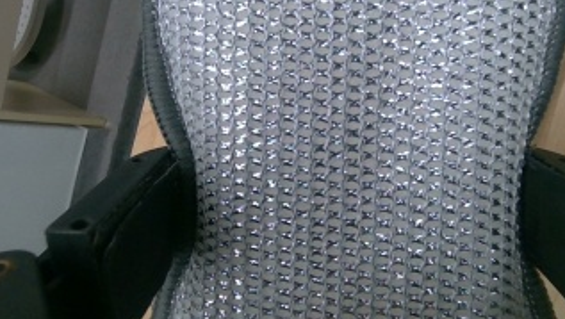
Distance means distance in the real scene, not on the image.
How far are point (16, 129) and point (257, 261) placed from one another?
130.8 centimetres

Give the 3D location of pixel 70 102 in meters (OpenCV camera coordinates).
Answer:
(-0.778, -0.211, 1.452)

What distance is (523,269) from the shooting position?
8.0 cm

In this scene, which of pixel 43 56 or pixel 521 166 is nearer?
pixel 521 166

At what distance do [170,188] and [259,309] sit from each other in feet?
0.102

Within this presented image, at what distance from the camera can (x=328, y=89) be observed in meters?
0.076

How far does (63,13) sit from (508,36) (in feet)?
5.696

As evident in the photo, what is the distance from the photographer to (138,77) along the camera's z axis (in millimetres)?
1251

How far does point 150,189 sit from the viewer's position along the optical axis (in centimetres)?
7.5

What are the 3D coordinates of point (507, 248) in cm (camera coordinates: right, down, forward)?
(4.7, 1.9, 7.9)

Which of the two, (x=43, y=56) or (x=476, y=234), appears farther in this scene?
(x=43, y=56)

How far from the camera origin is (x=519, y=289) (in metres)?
0.079

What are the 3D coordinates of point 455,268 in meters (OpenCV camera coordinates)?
(0.035, 0.022, 0.078)

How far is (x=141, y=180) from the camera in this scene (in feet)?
0.246

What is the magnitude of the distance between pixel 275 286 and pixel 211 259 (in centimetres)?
1.5

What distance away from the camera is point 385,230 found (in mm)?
79

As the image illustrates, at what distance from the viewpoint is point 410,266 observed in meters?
0.079

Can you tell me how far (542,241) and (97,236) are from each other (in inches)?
3.26

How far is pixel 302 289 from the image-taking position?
0.265 ft
